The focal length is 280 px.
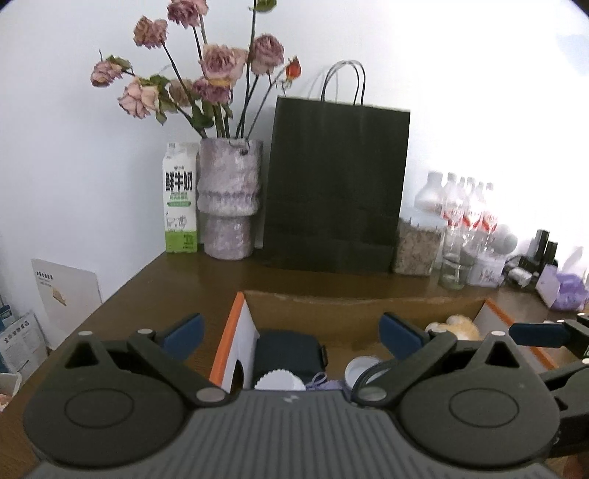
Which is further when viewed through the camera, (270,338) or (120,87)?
(120,87)

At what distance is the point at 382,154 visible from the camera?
460 millimetres

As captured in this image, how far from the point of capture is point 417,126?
0.537 meters

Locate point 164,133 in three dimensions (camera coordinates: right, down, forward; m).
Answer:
(-0.310, -0.274, 0.578)

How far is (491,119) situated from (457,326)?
1.856 feet

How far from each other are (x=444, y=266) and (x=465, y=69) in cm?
49.1

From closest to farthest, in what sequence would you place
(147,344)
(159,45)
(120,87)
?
(147,344)
(159,45)
(120,87)

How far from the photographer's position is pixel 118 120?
1.860 feet

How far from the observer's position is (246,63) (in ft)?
1.220

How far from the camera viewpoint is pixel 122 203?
64.2 cm

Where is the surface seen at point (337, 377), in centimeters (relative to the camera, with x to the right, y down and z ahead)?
(4.9, 14.1, 27.1)

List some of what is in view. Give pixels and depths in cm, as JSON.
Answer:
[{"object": "milk carton", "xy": [179, 206], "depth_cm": 53.3}]

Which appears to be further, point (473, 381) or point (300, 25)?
point (300, 25)

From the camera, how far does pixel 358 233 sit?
0.509m

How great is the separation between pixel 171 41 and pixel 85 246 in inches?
25.73

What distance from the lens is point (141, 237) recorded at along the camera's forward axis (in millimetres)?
670

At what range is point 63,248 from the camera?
2.309 feet

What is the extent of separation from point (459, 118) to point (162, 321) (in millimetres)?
728
